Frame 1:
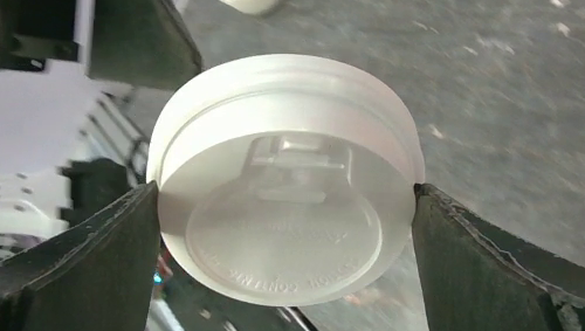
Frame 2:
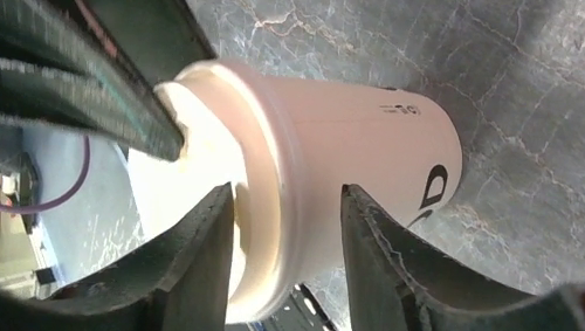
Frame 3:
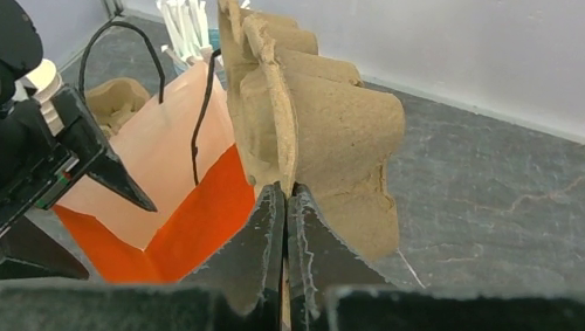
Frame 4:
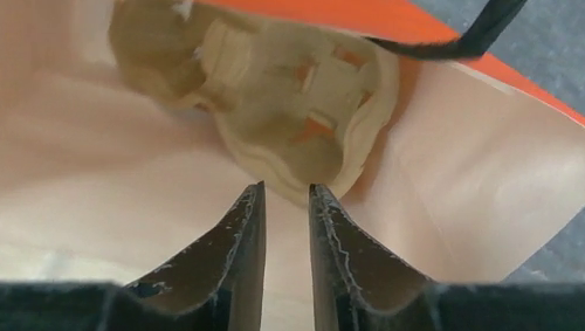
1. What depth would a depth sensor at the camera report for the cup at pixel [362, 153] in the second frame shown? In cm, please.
17.1
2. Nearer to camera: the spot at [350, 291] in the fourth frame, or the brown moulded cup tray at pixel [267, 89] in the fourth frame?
spot at [350, 291] in the fourth frame
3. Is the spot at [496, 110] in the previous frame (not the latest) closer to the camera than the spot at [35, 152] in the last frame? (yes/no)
no
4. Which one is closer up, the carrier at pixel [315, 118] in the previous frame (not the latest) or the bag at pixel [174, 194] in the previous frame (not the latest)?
carrier
